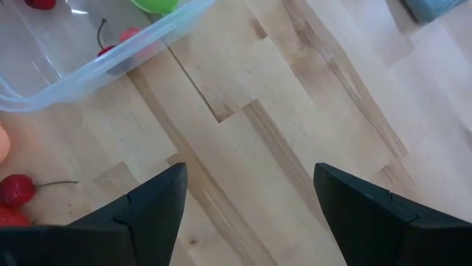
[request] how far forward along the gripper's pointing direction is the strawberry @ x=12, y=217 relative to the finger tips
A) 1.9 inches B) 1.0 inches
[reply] A)
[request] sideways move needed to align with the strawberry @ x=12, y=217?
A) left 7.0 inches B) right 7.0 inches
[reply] A)
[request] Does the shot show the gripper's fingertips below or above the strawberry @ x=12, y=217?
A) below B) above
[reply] B)
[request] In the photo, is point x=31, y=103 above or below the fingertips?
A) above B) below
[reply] A)
